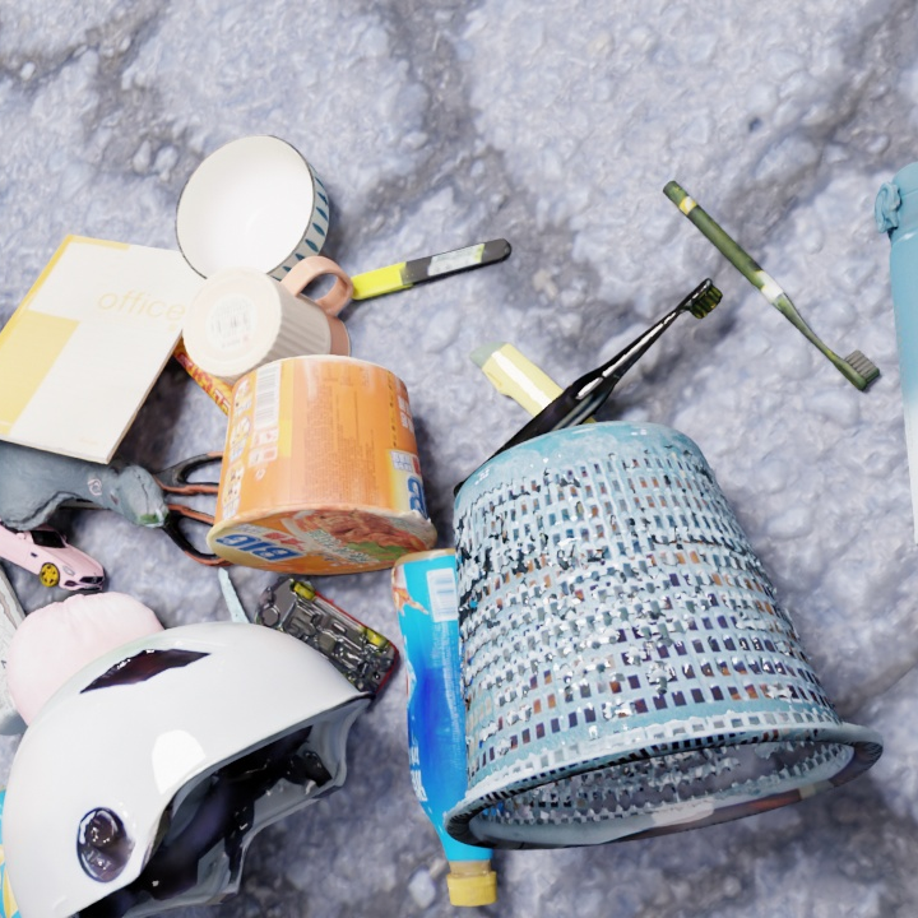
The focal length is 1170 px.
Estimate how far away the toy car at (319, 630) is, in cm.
81.5
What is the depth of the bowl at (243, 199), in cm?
87.9
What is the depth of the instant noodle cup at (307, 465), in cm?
78.2
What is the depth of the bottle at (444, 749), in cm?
74.8
